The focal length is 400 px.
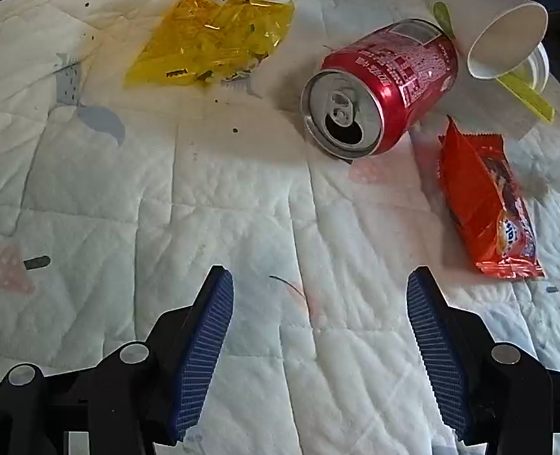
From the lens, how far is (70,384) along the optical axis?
3.00 inches

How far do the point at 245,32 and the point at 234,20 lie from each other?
0.056 feet

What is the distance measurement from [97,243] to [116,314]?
0.119 feet

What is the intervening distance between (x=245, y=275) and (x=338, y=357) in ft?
0.195

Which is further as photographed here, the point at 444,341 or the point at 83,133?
the point at 83,133

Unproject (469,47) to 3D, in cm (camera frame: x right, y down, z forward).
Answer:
(11.8, -11.1, 21.2)

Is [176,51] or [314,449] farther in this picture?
[176,51]

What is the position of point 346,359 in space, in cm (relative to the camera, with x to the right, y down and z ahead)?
(3.0, 6.4, 18.4)

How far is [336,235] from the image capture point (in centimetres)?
21.6

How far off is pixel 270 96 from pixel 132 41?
0.337 feet

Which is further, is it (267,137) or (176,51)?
(267,137)

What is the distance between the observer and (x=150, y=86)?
0.229m

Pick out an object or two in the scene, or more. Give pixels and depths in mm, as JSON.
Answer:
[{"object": "white quilted cloth", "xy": [161, 170], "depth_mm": 206}, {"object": "orange snack packet", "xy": [490, 209], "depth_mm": 210}, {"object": "red soda can", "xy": [385, 92], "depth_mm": 191}, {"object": "white paper cup", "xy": [486, 21], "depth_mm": 197}, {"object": "yellow wrapper", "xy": [213, 40], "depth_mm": 208}, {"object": "yellow label", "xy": [532, 96], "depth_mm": 252}]

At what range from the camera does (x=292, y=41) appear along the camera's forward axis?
0.946 feet

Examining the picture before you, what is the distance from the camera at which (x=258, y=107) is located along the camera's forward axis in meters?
0.244

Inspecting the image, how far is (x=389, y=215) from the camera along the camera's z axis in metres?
0.231

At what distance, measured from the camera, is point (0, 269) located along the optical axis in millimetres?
157

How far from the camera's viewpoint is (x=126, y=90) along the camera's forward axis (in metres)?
0.223
